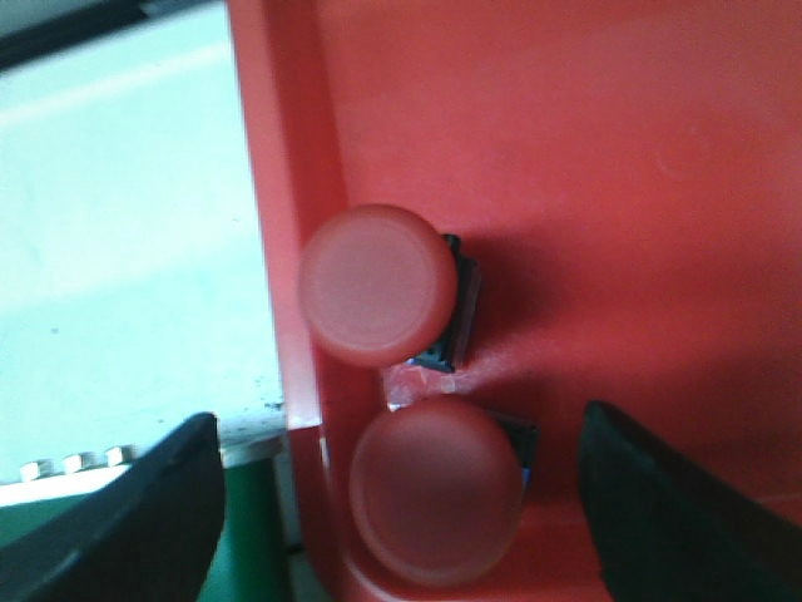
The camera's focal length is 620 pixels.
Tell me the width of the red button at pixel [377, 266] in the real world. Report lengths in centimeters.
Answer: Just about 3.7cm.
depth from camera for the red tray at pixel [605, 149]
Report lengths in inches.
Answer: Depth: 8.3in.
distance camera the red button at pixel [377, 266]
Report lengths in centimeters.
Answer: It's about 14.3cm away.
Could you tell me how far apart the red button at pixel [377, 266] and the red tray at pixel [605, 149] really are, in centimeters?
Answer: Straight line: 10.9cm.
